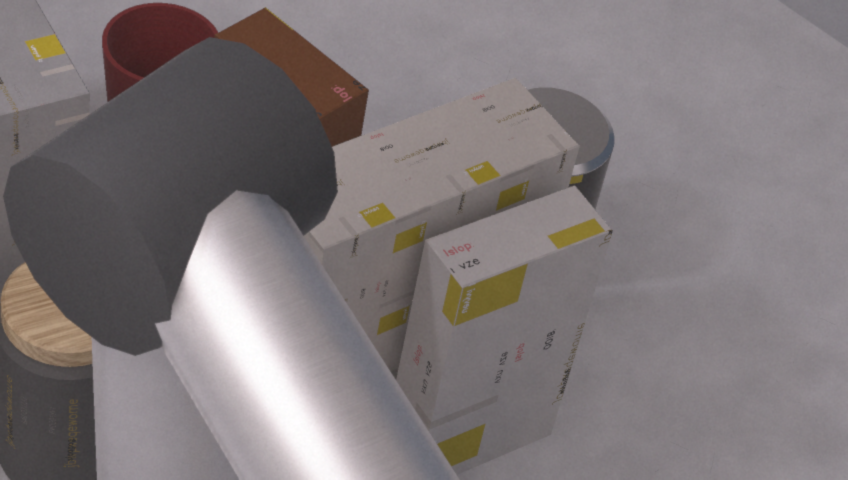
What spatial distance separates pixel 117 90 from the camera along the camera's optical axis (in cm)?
124.3

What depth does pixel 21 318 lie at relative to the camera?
106.6 cm

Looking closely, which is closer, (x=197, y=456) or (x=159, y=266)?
(x=159, y=266)

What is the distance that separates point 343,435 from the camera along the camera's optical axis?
74.6cm

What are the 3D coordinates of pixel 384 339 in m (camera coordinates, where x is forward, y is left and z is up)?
(1.138, 0.021, -0.054)

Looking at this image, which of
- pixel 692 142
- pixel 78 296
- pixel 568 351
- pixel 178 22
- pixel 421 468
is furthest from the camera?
pixel 692 142

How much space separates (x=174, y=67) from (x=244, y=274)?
9.9 cm

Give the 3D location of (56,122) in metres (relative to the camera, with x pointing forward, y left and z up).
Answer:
(1.065, 0.186, 0.059)

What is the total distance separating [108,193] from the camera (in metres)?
0.77

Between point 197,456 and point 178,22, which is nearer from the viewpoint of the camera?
point 197,456

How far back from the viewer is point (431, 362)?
1.12 meters

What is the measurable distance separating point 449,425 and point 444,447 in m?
0.02

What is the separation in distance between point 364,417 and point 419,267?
0.36 metres

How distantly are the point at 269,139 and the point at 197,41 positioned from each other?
0.48 m

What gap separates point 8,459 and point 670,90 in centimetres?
54.9

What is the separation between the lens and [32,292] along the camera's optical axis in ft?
3.54

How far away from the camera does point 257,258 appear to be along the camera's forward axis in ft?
2.56

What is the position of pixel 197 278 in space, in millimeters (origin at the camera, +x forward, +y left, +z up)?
(777, 84, -14)

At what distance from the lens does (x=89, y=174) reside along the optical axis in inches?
30.32

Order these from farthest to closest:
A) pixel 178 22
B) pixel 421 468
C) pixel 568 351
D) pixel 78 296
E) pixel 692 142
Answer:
1. pixel 692 142
2. pixel 178 22
3. pixel 568 351
4. pixel 78 296
5. pixel 421 468

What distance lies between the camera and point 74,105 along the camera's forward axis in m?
1.06

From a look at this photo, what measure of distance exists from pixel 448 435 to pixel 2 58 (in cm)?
31.8
